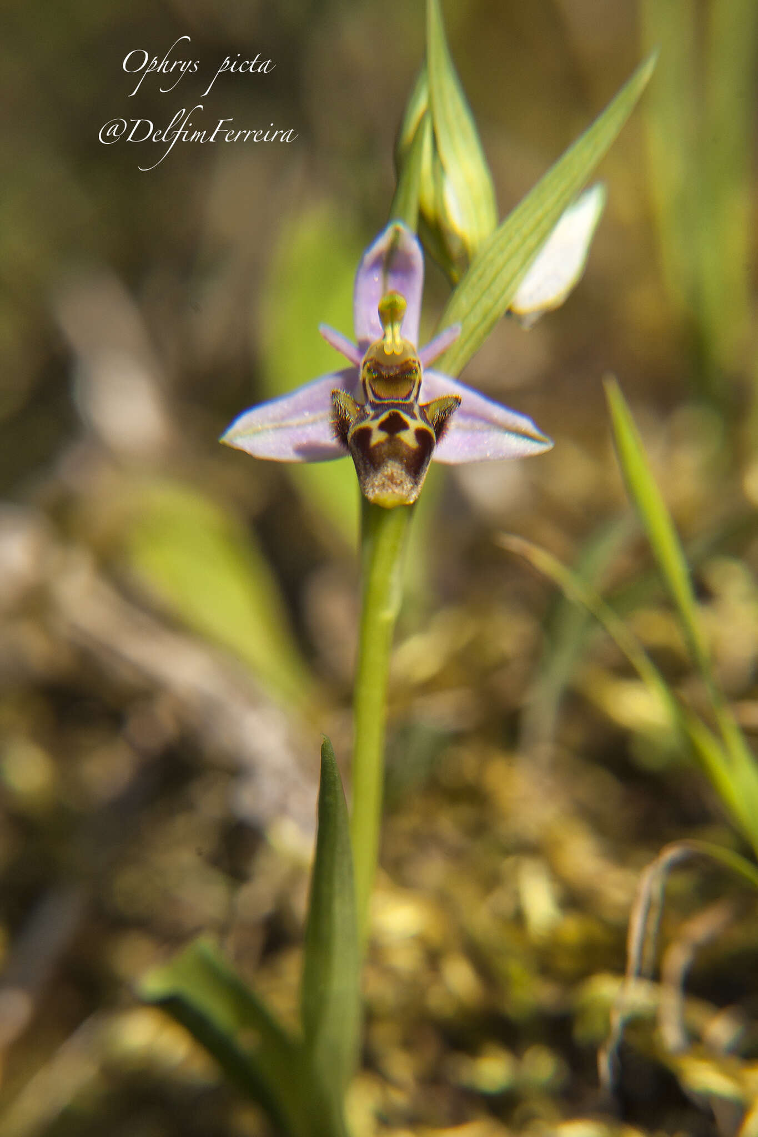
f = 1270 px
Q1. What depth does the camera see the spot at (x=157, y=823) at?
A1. Approx. 12.8cm

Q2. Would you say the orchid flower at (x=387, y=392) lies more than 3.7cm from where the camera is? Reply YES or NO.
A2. YES

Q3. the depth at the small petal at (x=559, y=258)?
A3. Approx. 8.9cm

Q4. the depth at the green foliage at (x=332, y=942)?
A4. Approx. 8.1cm

